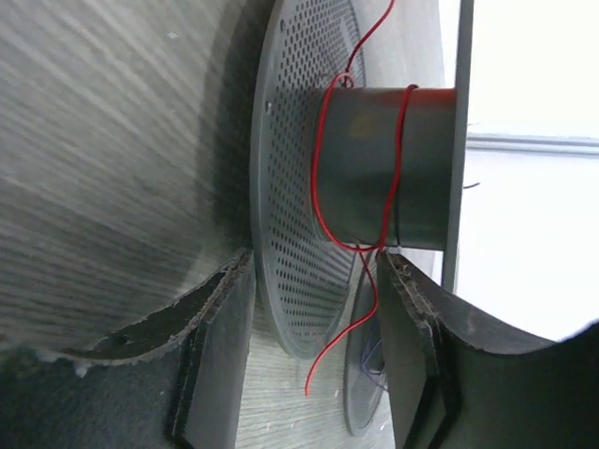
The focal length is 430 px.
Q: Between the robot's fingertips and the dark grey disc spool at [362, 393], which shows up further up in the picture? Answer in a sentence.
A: The robot's fingertips are further up in the picture.
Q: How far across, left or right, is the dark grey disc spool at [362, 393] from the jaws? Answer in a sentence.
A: To line the gripper up with the dark grey disc spool at [362, 393], it needs to move 3 cm to the right.
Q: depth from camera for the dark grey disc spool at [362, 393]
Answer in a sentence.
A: The dark grey disc spool at [362, 393] has a depth from the camera of 38 cm.
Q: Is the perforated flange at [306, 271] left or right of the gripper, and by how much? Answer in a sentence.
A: The side-to-side move that centers the gripper on the perforated flange at [306, 271] is 1 cm to the left.
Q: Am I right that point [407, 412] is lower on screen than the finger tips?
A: Yes.
